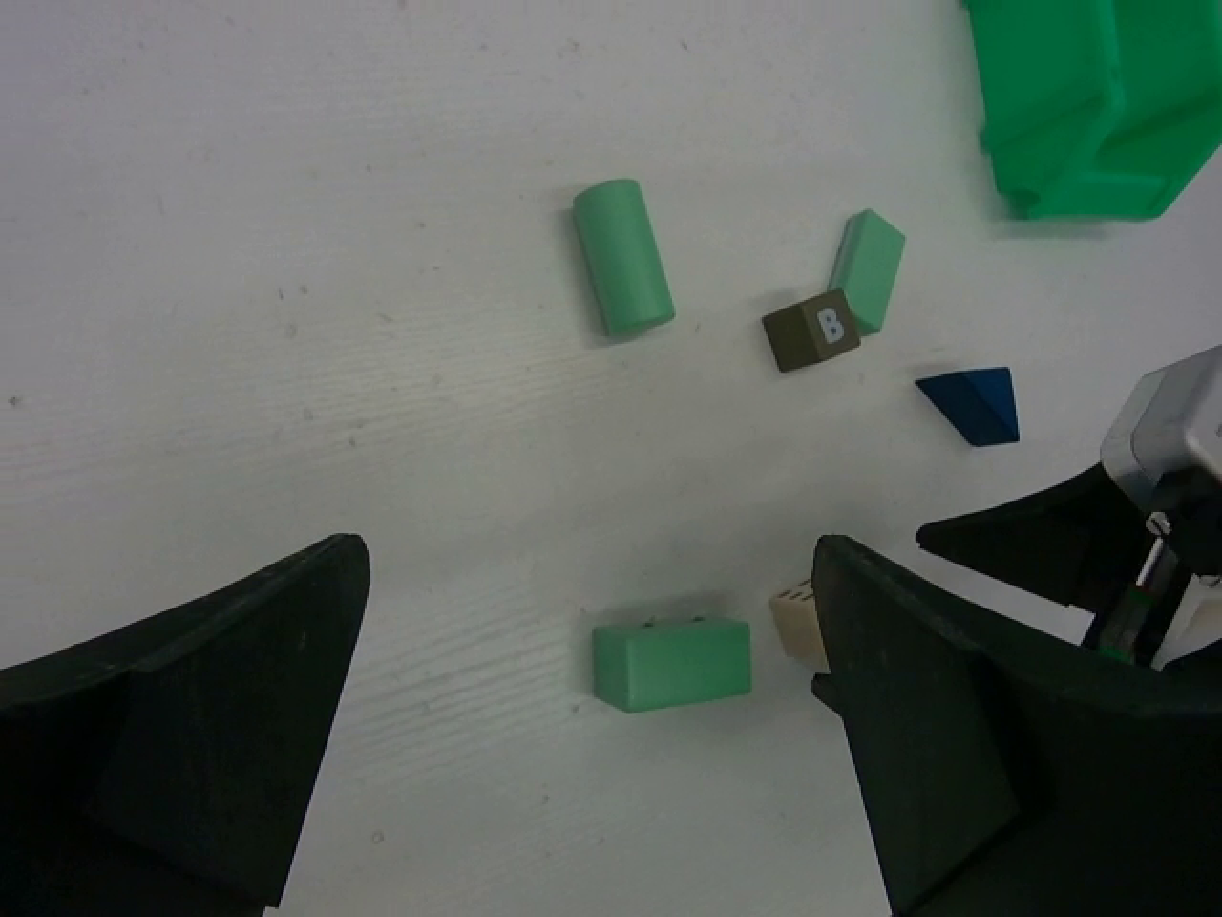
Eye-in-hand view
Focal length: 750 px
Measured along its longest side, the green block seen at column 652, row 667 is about 0.063 m.
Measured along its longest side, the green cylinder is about 0.060 m.
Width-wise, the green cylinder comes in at 0.028 m.
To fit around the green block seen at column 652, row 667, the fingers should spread 0.031 m.
